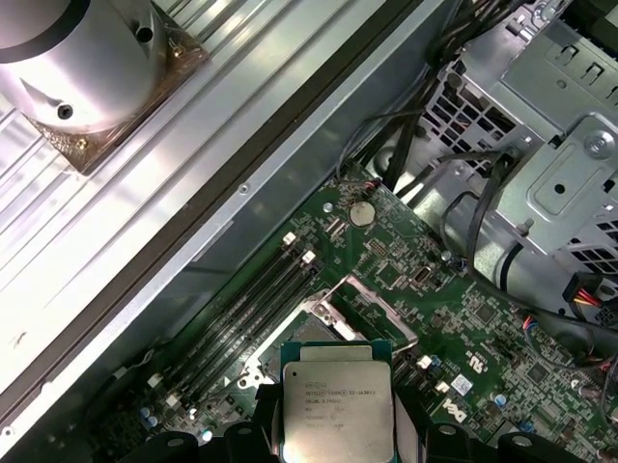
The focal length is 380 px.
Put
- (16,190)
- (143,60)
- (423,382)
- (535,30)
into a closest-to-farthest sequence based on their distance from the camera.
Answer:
1. (535,30)
2. (423,382)
3. (143,60)
4. (16,190)

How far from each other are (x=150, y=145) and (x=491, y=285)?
312 millimetres

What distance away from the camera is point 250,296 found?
302 millimetres

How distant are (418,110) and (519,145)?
83 mm

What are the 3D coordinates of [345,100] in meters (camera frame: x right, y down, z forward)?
(0.016, -0.060, 0.167)

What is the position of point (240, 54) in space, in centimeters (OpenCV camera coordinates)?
(-6.2, -16.7, 34.7)

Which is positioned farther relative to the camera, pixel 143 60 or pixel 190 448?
pixel 143 60

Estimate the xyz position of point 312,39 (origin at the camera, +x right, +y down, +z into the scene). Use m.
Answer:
(0.003, -0.179, 0.343)

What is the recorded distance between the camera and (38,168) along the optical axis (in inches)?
13.46

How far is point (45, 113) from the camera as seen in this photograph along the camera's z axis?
0.31 metres

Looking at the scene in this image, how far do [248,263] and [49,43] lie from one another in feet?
0.67

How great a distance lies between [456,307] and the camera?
29.7cm

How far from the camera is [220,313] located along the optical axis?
0.987 feet

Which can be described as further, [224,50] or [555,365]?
[224,50]

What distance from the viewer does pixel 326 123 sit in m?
0.17

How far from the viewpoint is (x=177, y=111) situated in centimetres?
34.4

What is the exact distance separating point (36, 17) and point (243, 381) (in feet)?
0.94

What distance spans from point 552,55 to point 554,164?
2.73 inches

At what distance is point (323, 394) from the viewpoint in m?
0.14

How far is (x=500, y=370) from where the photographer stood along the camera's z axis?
29.0 centimetres

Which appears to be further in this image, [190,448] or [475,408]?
[475,408]

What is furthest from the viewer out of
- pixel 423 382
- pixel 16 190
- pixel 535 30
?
pixel 16 190

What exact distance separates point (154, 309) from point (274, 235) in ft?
0.37
